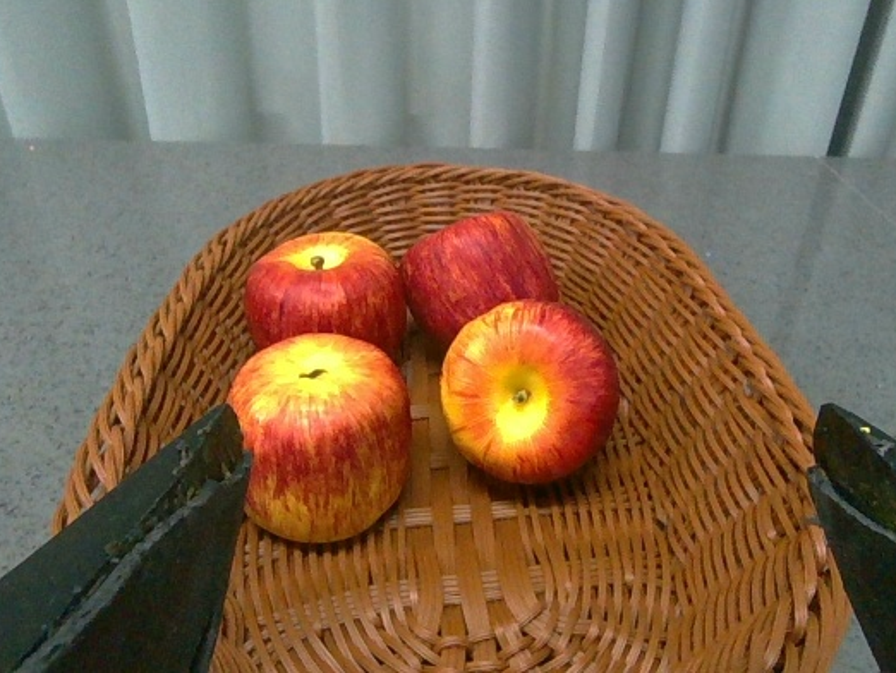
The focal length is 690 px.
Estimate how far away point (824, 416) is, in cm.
9.8
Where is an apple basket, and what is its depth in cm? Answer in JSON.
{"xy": [678, 557], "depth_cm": 24.3}
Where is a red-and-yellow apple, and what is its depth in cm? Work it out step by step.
Position in the image: (323, 282)
Opposite edges: (246, 286), (404, 296)
Span in the image = sqrt((404 - 246)^2 + (296 - 286)^2) = 158 px
True span ≈ 6.8 cm
Depth = focal length * true span / span in the image = 690 * 6.8 / 158 = 29.7 cm
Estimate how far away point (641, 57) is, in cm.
63.3
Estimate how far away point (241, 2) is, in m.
0.618
